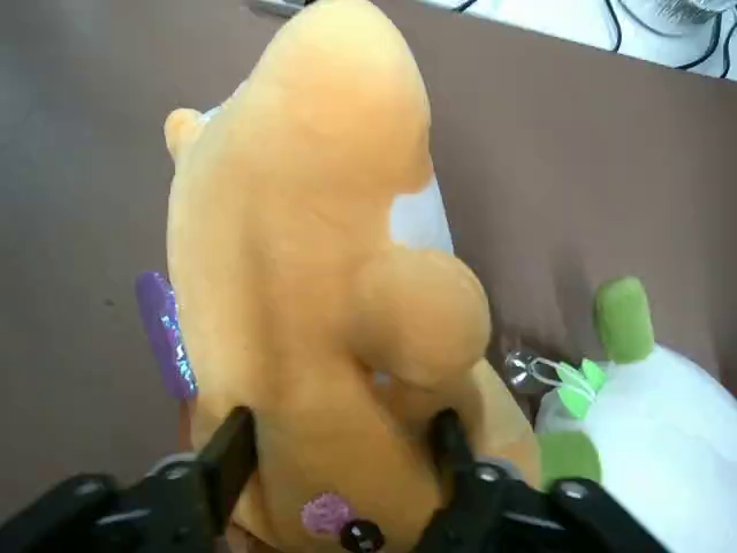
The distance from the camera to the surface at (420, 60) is 329 mm.
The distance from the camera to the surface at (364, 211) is 119 mm.
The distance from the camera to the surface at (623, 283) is 222 mm.
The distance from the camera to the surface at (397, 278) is 115 mm.
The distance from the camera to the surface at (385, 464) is 131 mm.
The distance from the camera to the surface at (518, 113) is 353 mm.
